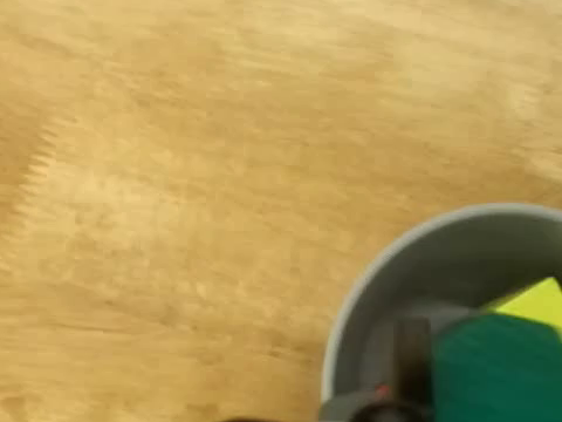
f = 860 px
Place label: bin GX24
Depth of the green block at column 514, row 409 from the viewer (inches)? No need to be exact. Leave out the unit. 8
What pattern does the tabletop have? It has a light wood grain with a jagged, zigzag joint line near the left edge.
Say whether the spot at column 182, row 122 is located less than 5in from the camera that shot this. Answer yes or no. no
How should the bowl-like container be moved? Grip it gently by the rim and keep it level so that nothing inside spills out.
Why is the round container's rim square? The rim isn't square; it is curved.
Next, the distance between the green block at column 514, row 409 and the spot at column 528, row 292. (in inches) No need to be exact. Leave out the unit. 1
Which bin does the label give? The label gives bin GX24.
